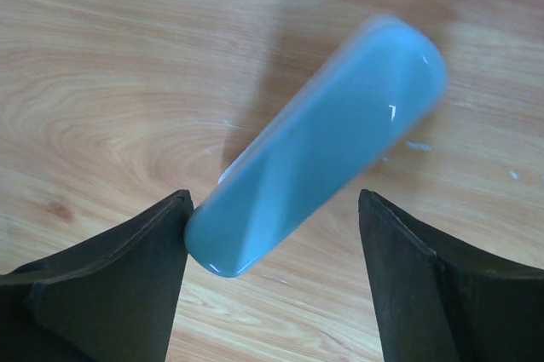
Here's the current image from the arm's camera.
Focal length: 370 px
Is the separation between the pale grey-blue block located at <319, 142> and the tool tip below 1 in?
no

